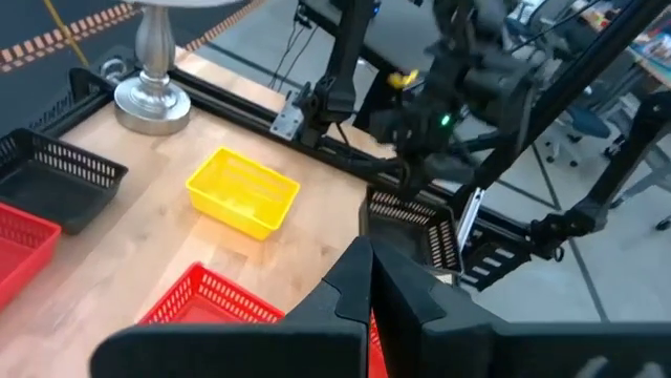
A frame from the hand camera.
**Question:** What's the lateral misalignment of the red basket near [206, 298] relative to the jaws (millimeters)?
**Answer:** 189 mm left

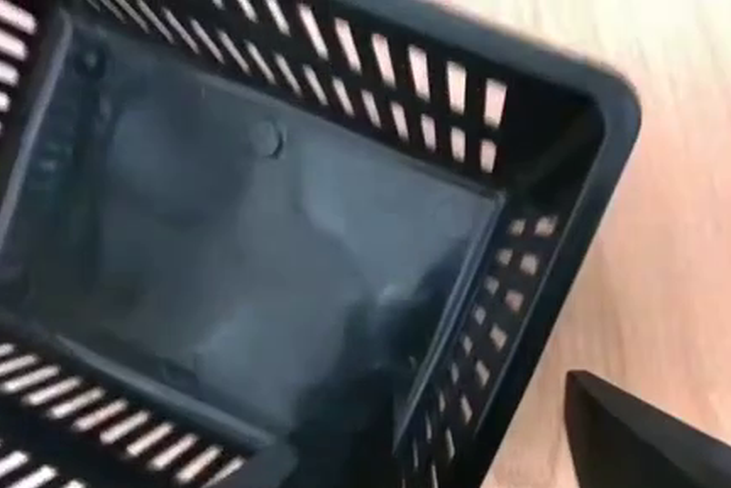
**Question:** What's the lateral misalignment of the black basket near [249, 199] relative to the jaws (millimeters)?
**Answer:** 55 mm left

